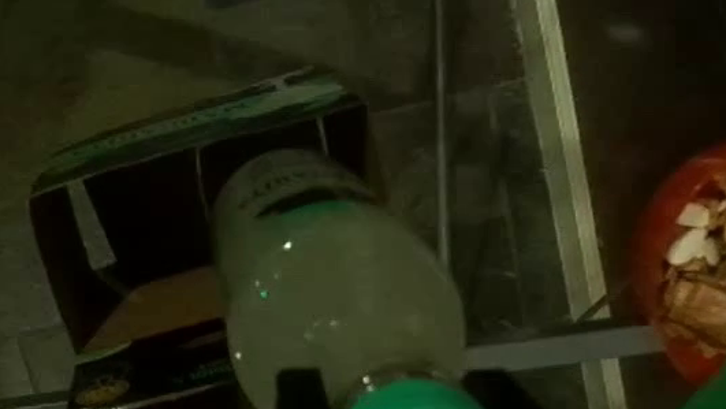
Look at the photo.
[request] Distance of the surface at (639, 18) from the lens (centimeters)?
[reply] It's roughly 46.7 cm from the lens.
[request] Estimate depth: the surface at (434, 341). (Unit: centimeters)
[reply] The camera is 17.7 cm from the surface at (434, 341).
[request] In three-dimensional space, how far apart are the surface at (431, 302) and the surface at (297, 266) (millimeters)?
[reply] Looks like 28 mm.
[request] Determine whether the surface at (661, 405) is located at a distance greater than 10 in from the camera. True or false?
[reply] True
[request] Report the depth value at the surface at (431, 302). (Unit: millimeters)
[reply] It's 185 mm away.
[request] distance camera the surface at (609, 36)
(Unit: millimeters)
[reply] The camera is 471 mm from the surface at (609, 36).
